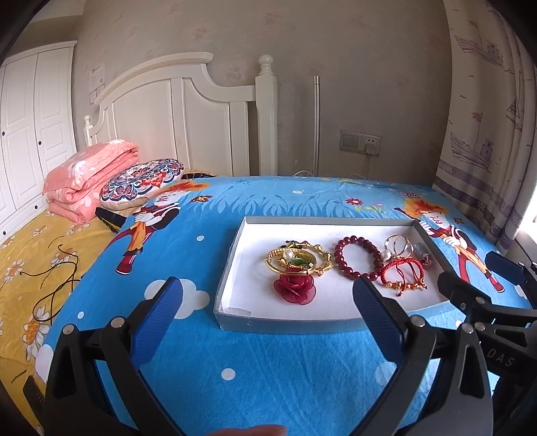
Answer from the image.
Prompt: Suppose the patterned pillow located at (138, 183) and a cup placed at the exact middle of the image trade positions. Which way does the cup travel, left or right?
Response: left

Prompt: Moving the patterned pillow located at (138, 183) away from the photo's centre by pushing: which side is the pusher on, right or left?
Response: right

